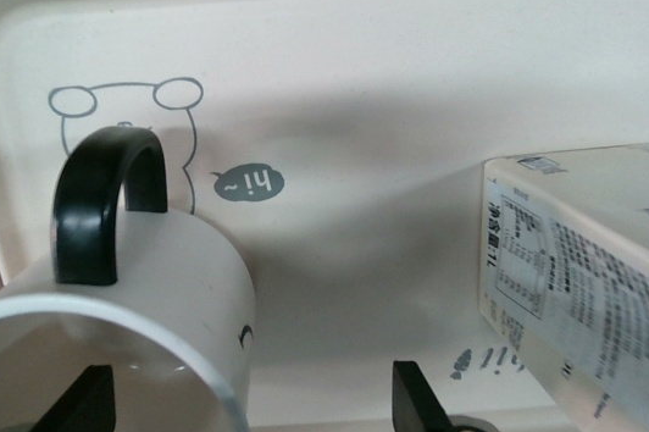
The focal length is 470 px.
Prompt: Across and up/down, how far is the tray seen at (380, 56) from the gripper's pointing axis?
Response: Right: 5 cm, up: 11 cm

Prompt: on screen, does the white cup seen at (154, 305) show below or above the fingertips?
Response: Above

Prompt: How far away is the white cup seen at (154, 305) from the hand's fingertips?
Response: About 6 cm

